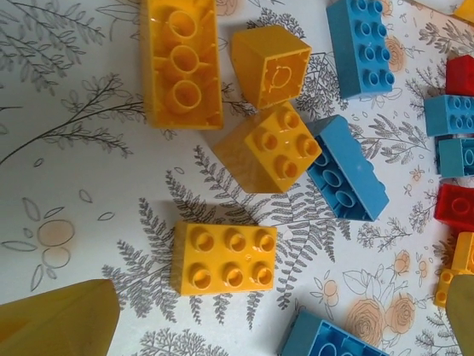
If this photo were mirrored side-to-side, on which side of centre would the floral-print table cover @ <97, 184> be: left or right?
Answer: Right
To tow the blue brick @ <317, 347> toward the nearer side edge of the picture, do you pull it right?
Answer: Yes
In the camera image, with column numbers increasing leftward, does the blue lego @ <356, 29> have a larger or smaller column number than the gripper?
Answer: Smaller
Which of the blue lego @ <356, 29> or the blue brick @ <317, 347> would a wiper moving downward from the image's top border reach sooner?
Answer: The blue lego
